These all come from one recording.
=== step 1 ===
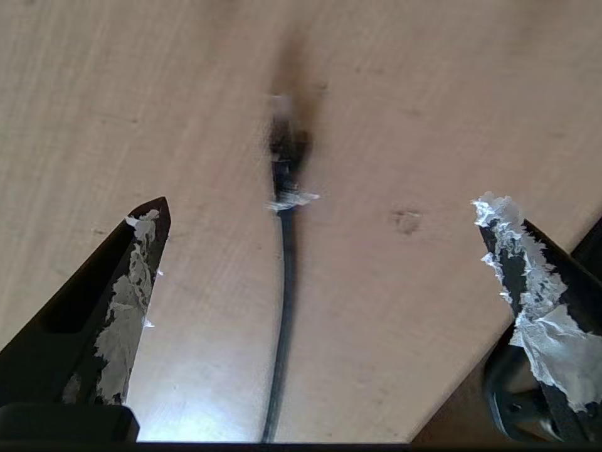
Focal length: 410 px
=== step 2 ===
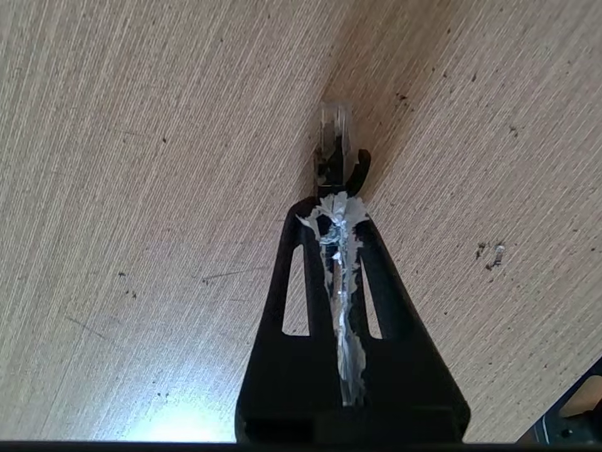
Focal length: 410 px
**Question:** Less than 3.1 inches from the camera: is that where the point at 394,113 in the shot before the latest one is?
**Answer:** No.

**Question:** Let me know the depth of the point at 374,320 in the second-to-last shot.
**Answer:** The camera is separated from the point at 374,320 in the second-to-last shot by 7.4 inches.

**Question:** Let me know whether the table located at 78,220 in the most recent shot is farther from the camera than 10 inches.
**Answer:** No.

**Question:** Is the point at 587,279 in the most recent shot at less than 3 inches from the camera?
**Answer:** No.

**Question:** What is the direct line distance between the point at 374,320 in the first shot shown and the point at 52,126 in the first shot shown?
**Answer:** distance from the point at 374,320 in the first shot shown to the point at 52,126 in the first shot shown is roughly 6.2 inches

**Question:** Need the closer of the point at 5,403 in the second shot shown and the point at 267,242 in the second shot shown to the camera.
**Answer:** Comparing the point at 5,403 in the second shot shown and the point at 267,242 in the second shot shown, the smaller distance from the camera belongs to the point at 267,242 in the second shot shown.

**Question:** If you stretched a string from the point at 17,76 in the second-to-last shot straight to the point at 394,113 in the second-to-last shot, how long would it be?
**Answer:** The real-world distance between the point at 17,76 in the second-to-last shot and the point at 394,113 in the second-to-last shot is approximately 5.6 inches.

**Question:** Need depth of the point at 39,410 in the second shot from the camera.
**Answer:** The point at 39,410 in the second shot has a depth from the camera of 6.4 inches.

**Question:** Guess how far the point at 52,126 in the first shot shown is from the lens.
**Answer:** The depth of the point at 52,126 in the first shot shown is 6.2 inches.

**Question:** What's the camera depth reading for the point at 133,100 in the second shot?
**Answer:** Seen from the camera, the point at 133,100 in the second shot lies at a depth of 4.6 inches.

